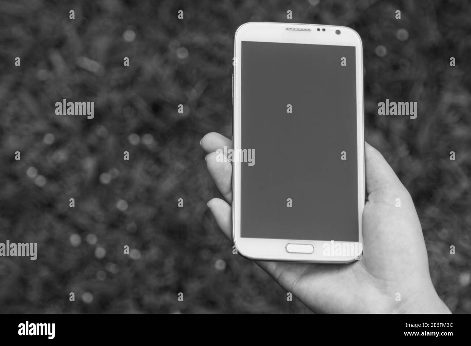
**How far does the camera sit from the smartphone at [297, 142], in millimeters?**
About 479 mm

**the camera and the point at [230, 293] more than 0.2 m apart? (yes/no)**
Yes

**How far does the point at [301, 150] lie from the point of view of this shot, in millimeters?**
About 479 mm

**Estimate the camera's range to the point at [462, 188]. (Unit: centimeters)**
About 56.1 cm

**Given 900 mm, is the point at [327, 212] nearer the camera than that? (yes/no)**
Yes

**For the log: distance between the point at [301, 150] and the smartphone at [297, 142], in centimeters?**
About 0.5 cm

